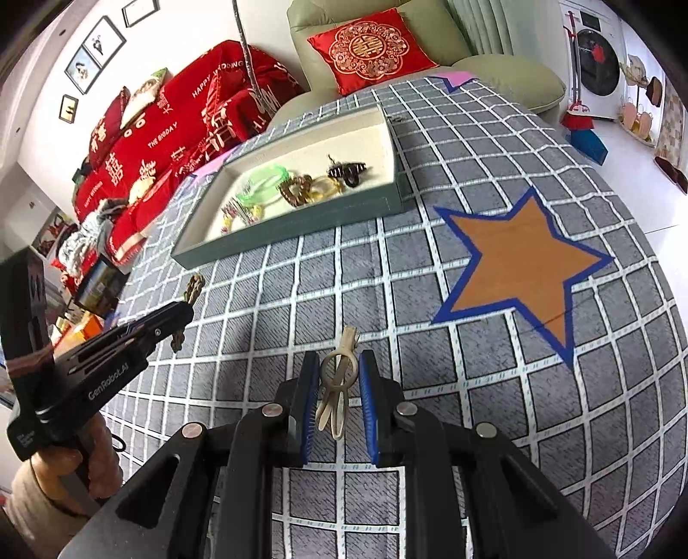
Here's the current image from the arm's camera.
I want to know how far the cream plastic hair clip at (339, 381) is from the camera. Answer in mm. The cream plastic hair clip at (339, 381) sits about 123 mm away.
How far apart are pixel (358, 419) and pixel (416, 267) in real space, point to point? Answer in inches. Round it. That's roughly 4 in.
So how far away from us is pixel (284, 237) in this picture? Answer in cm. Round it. Pixel (284, 237) sits about 26 cm away.
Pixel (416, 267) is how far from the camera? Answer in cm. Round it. I'd estimate 19 cm.
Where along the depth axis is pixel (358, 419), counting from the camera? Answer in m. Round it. It's 0.15 m away.
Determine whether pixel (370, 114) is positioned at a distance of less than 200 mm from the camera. no
